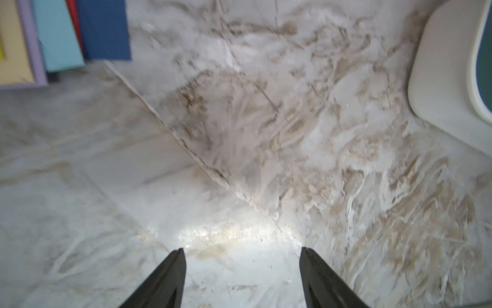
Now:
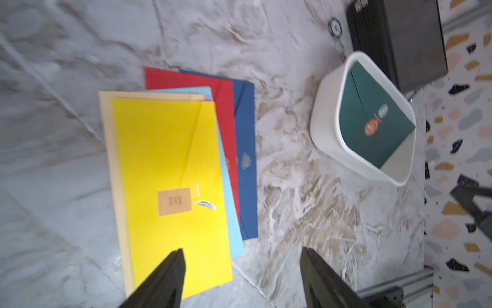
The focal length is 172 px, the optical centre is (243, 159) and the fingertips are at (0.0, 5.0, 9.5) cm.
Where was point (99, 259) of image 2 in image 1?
[168, 244]
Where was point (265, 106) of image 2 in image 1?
[344, 64]
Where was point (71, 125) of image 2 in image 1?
[134, 105]
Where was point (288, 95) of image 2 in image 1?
[377, 44]
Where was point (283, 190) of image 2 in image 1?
[367, 174]
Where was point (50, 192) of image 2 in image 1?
[122, 176]
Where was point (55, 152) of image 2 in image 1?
[123, 135]
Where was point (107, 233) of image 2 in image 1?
[173, 218]
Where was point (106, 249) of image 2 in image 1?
[174, 235]
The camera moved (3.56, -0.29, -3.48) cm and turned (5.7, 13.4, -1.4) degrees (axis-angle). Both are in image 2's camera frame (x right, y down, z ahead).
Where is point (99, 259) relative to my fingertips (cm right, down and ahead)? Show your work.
Same point in image 1: (168, 244)
Lens distortion: small
With the camera's turn undone = (168, 244) rotated by (-5.7, -13.4, 1.4) degrees = (104, 279)
Parallax in y = 279 - 259 = 20 px
Pixels from centre = 279 - 159 = 120 px
Depth = (focal length * move down - pixels from centre * move ahead) / parallax = (172 * (-0.29) - 120 * (-3.48)) / 20 = (-49.88 - (-417.6)) / 20 = 367.72 / 20 = 18.4 cm
Right of the camera: about -15.4 cm
Down from the camera: about 10.1 cm
From the fingertips = (right, down, depth) - fingertips = (-15.4, 10.1, 18.4) - (0.0, 5.0, 9.5) = (-15.4, 5.1, 8.9) cm
Between the fingers? no
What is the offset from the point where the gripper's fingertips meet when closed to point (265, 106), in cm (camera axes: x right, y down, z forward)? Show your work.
Same point in image 1: (344, 64)
Lens distortion: small
With the camera's turn undone = (344, 64) rotated by (-5.7, -13.4, 1.4) degrees = (294, 95)
Parallax in x = 294 - 265 = 29 px
Pixels from centre = 294 - 243 = 51 px
Depth = (focal length * move right - pixels from centre * move ahead) / parallax = (172 * 3.56 - 51 * (-3.48)) / 29 = (612.32 - (-177.48)) / 29 = 789.8 / 29 = 27.2 cm
Right of the camera: about 3.5 cm
Down from the camera: about -7.7 cm
From the fingertips = (right, down, depth) - fingertips = (3.5, -7.7, 27.2) - (0.0, 5.0, 9.5) = (3.5, -12.7, 17.7) cm
Between the fingers? no
